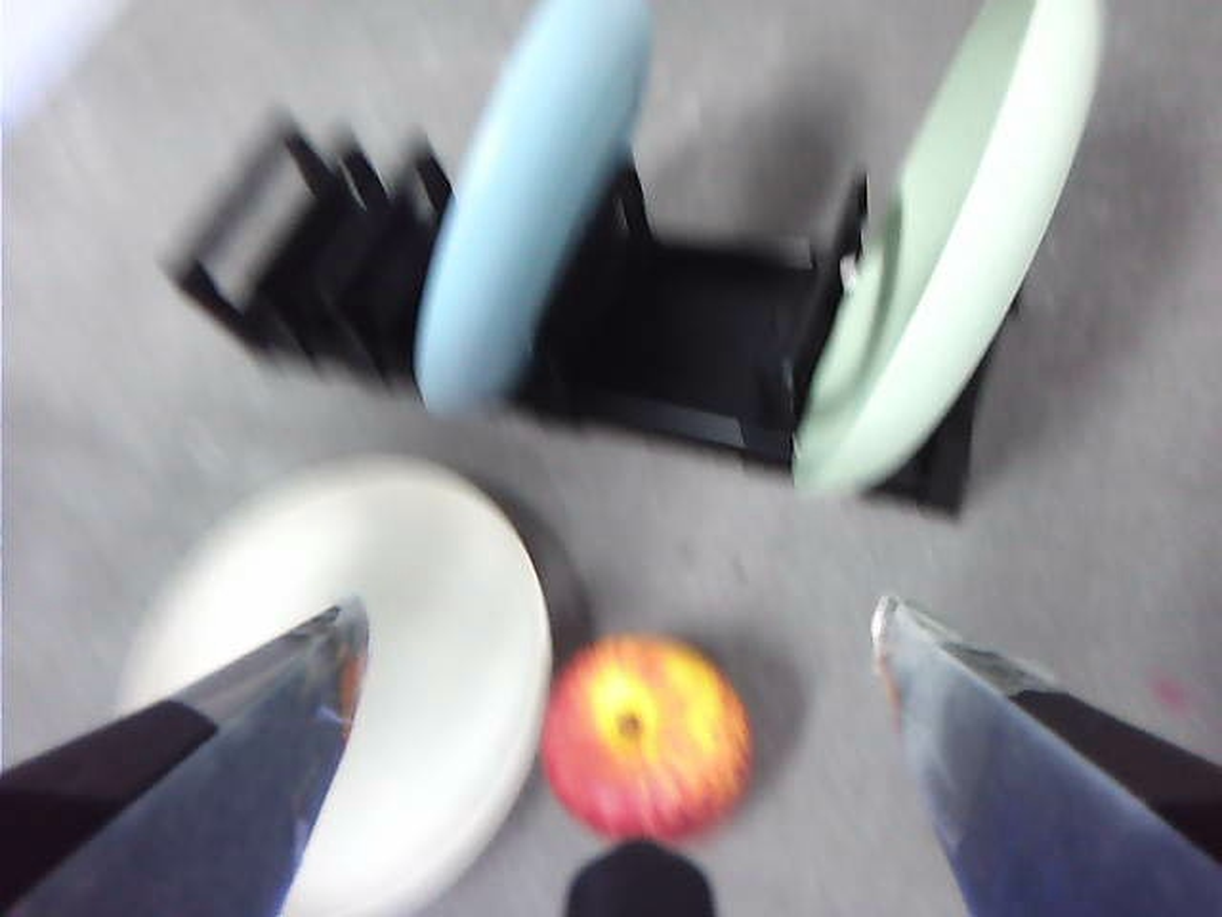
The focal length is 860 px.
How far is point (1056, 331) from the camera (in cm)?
37.4
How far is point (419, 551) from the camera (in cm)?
40.4
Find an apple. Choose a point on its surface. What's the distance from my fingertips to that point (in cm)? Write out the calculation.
Where the fingertips would meet: at (625, 622), depth ≈ 13.4 cm
Apple: at (642, 738), depth ≈ 28.4 cm
Ahead = object depth - fingertip depth = 28.4 - 13.4 = 15.0 cm
Right of the fingertips ≈ 0.5 cm
Down from the fingertips ≈ 6.7 cm
Straight-line distance = √(ahead² + right² + down²) = √(15.0² + 0.5² + 6.7²) = 16.4 cm
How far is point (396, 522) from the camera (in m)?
0.41
